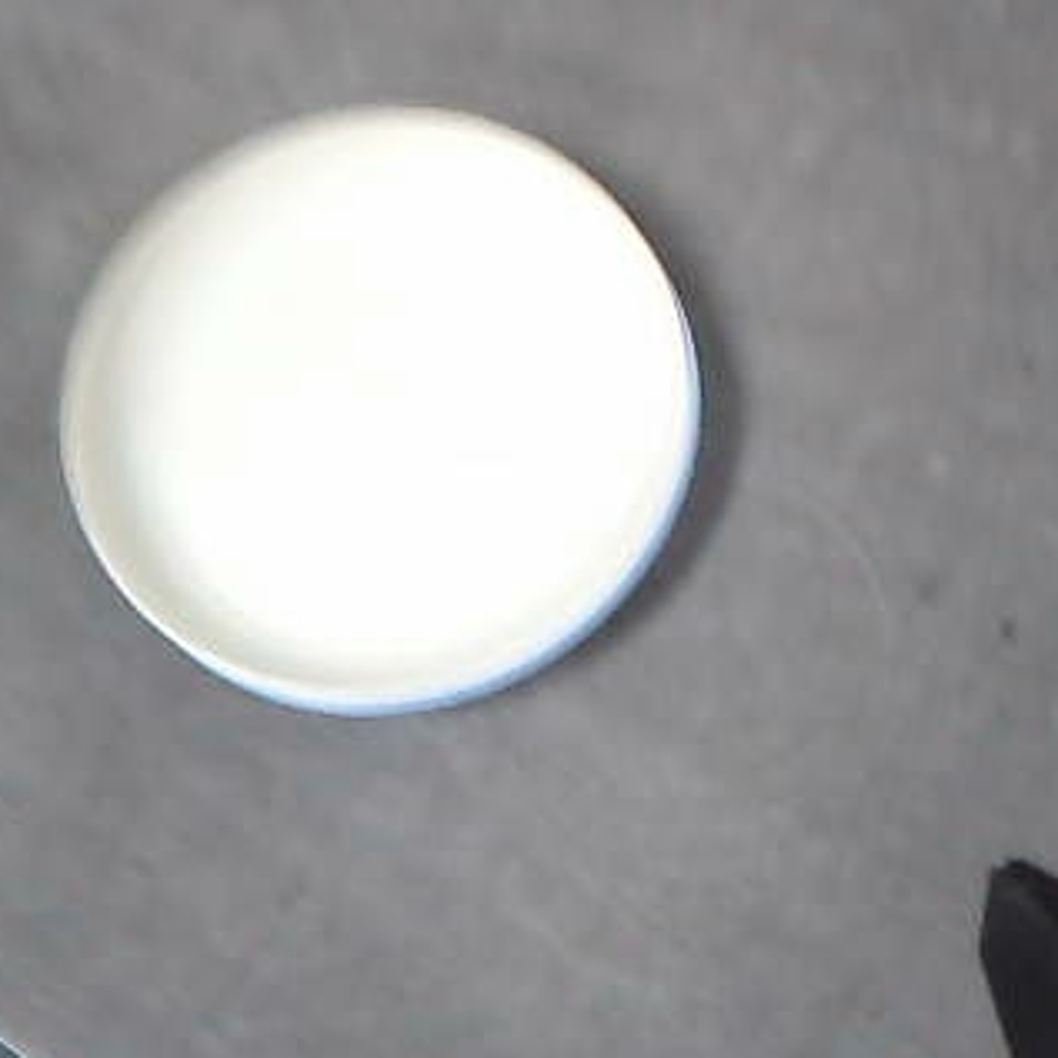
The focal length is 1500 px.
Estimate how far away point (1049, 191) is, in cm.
48.6
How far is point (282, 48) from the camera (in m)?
0.579
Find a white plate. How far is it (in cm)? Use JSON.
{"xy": [385, 382], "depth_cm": 50.4}
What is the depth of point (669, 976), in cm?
42.3
